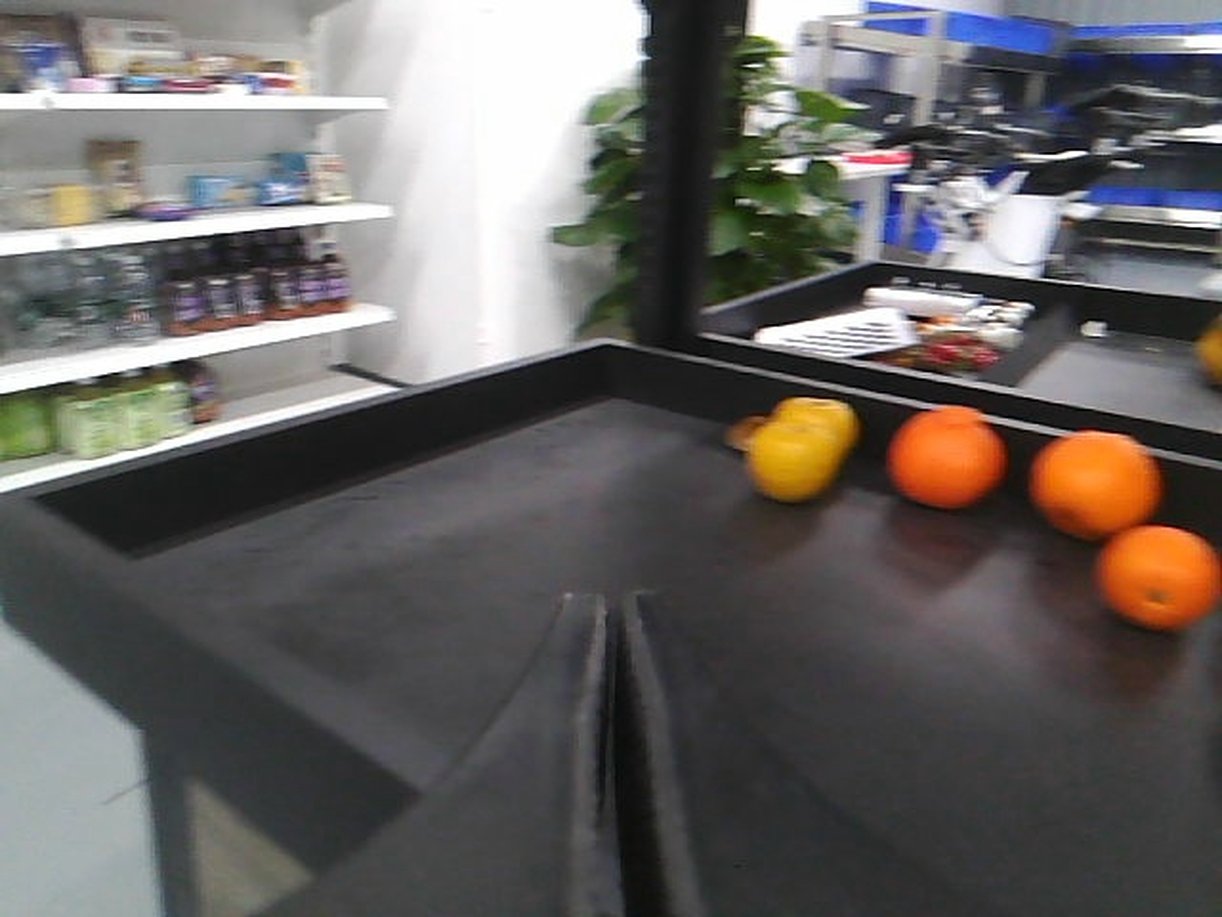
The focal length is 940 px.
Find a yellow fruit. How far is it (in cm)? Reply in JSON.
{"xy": [791, 457], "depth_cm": 87.2}
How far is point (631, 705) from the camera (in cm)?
9.7
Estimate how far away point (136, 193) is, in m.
2.456
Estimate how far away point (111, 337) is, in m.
2.403
